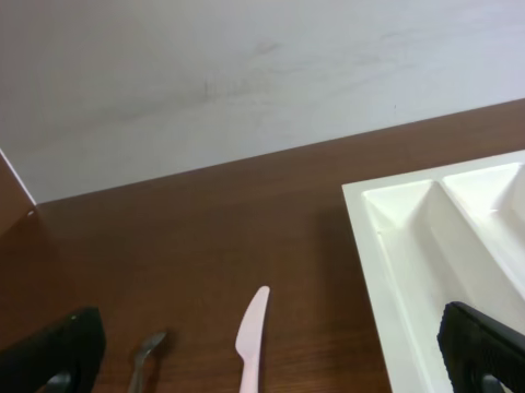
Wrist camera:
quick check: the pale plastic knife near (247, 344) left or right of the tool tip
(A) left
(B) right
A
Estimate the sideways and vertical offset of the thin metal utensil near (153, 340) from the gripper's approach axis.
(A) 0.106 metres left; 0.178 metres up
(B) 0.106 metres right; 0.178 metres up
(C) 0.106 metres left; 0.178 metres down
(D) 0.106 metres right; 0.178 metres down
C
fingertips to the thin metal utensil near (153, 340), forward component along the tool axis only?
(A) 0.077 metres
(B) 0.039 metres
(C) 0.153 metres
C
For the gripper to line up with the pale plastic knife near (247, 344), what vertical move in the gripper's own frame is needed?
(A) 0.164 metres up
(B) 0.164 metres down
B
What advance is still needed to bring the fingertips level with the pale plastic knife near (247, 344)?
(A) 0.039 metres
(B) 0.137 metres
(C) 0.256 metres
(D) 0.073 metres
B
